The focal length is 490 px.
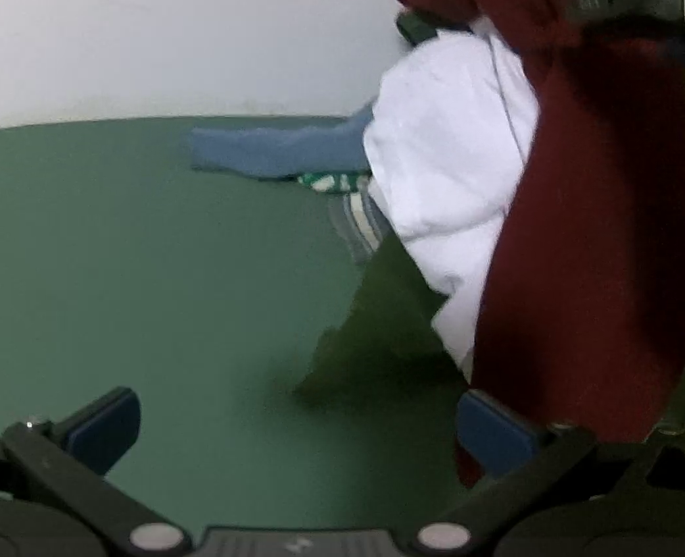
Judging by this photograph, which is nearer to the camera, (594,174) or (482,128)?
(594,174)

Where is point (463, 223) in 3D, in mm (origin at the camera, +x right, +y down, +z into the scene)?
(86, -39, 339)

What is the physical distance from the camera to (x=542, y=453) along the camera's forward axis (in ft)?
0.286

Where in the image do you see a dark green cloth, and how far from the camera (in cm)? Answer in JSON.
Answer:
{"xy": [374, 331], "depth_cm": 34.3}

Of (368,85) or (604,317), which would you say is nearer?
(604,317)

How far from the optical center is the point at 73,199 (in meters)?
0.405

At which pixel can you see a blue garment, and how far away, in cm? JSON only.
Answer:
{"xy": [269, 150], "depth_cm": 44.7}

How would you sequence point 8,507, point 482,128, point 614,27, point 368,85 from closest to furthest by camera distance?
1. point 8,507
2. point 614,27
3. point 482,128
4. point 368,85

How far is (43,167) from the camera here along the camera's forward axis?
0.428 metres

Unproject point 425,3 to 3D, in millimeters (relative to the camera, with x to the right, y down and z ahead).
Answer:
(69, -214, 336)

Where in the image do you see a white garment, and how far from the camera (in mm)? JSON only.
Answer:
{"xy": [446, 166], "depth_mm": 340}

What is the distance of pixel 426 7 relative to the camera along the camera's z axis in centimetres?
34.0

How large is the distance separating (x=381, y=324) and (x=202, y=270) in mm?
146

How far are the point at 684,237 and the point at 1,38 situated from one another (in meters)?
0.642

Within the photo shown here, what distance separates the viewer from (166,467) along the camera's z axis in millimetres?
272

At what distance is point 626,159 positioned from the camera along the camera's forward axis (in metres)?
0.255

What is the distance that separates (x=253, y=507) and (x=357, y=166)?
0.940ft

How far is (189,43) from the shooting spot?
445 mm

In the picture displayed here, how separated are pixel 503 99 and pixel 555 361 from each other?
0.180 metres

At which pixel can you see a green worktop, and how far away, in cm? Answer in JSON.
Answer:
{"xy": [45, 259], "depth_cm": 35.7}

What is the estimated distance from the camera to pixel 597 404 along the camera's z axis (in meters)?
0.286
